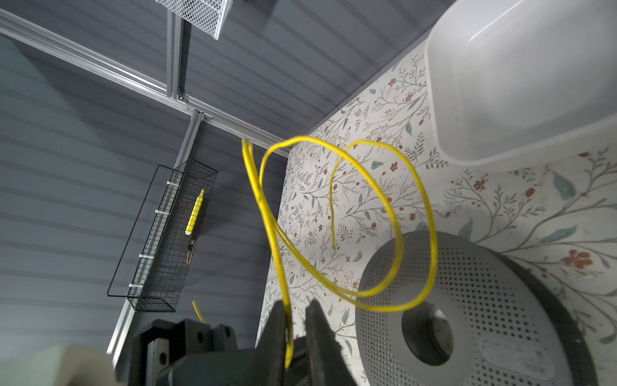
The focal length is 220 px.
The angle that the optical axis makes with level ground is 29°.
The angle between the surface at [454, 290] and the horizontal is 3°.
